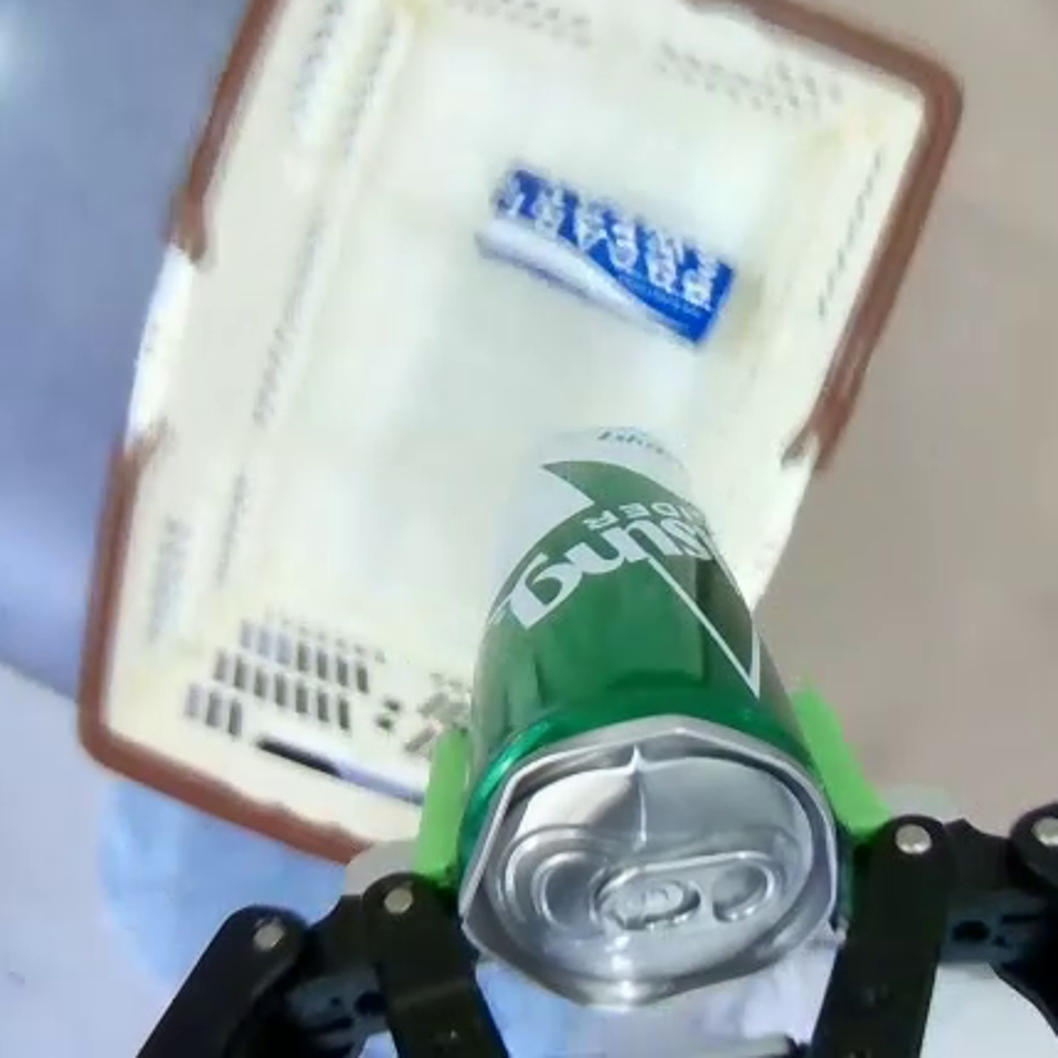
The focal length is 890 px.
- Toward the green can near (637, 691): must the Shopping basket near (215, 198) shift left or right in the frame?
= right
- The direction from the green can near (637, 691) to the Shopping basket near (215, 198) in the image: down or up?
= up
- is the Shopping basket near (215, 198) left or right of the blue can near (612, 255) in this picture?
= left
- Regarding the picture, is the green can near (637, 691) down or up from the blue can near (612, 255)?
= down
- Moving the green can near (637, 691) so it sits at the blue can near (612, 255): farther from the camera, or closer to the camera?
= farther
- Seen from the camera, does the green can near (637, 691) appear farther or closer than the Shopping basket near (215, 198)?
= closer
